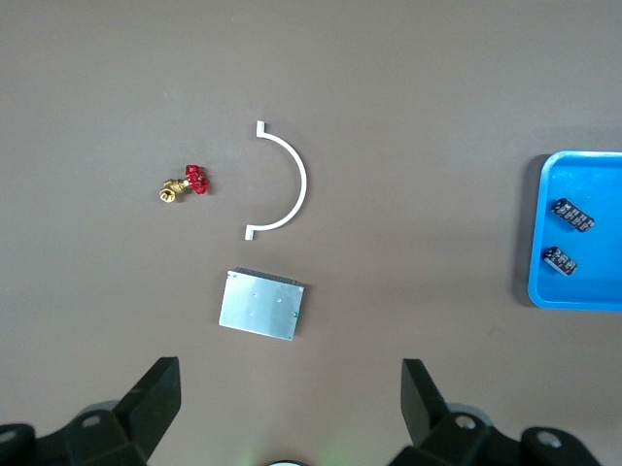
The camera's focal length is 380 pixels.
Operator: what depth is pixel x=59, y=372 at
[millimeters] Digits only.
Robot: 705
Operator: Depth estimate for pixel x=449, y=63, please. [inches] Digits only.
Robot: 24.0
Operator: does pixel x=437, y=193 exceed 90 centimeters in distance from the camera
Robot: no
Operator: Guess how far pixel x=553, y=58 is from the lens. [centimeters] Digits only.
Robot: 60.3
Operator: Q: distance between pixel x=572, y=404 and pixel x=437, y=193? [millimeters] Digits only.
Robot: 466
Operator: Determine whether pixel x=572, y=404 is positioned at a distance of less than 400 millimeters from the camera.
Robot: no
